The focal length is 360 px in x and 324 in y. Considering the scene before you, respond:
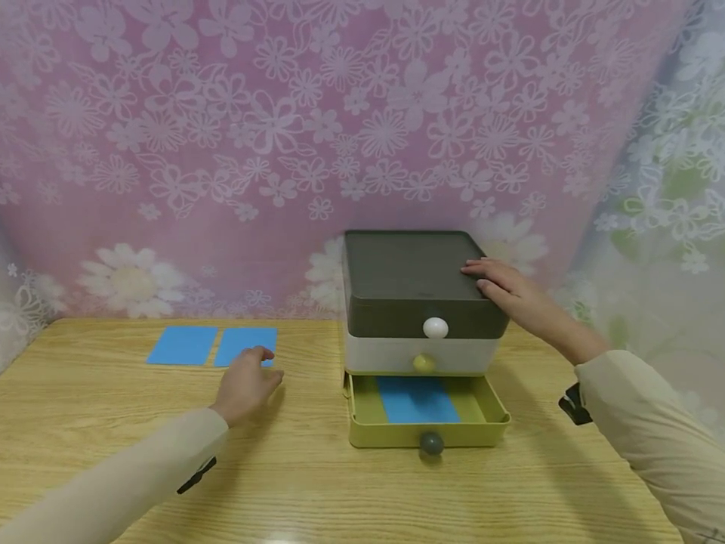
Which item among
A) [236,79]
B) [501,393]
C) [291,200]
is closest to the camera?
[236,79]

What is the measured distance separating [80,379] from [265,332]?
305 mm

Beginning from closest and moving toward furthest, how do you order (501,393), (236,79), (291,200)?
(236,79) → (291,200) → (501,393)

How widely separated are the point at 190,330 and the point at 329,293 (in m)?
0.269

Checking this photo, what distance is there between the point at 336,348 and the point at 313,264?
16.9cm

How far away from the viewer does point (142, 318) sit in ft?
2.154

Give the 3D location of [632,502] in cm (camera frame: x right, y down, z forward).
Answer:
(30.6, 29.4, 46.2)

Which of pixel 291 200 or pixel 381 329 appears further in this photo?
pixel 291 200

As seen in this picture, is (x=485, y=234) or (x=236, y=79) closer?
(x=236, y=79)

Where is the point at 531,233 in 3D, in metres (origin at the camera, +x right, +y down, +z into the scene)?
(0.272, -0.070, 0.636)

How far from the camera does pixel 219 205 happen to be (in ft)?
1.721

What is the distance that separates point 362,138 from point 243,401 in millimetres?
400

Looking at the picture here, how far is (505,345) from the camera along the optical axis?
68.1 cm

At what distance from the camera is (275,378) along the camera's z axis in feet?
1.574

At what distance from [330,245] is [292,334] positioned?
0.662ft

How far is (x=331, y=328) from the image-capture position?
0.681m

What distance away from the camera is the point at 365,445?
477 millimetres

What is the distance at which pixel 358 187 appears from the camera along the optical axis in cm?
53.9

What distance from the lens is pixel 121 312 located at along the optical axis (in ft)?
2.103

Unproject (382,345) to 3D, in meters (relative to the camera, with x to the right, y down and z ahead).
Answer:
(0.025, 0.109, 0.487)

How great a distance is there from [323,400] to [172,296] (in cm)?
34.6

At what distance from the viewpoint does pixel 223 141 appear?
0.472 metres

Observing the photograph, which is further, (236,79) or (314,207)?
(314,207)
